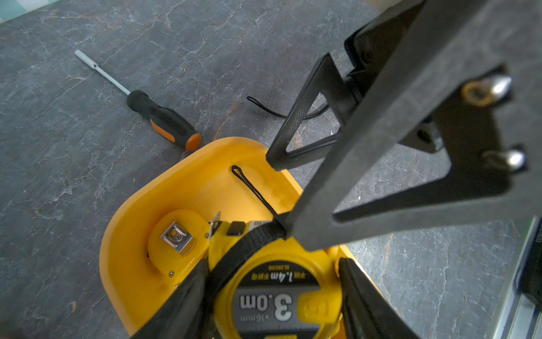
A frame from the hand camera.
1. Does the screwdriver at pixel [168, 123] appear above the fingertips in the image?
yes
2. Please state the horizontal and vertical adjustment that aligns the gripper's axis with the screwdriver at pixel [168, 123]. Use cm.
left: 11.9 cm; up: 3.0 cm
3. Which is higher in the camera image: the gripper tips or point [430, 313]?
the gripper tips
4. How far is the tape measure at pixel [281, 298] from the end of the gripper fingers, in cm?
about 2.0 cm
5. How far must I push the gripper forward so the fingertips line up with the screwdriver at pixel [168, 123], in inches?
about 5.8 in
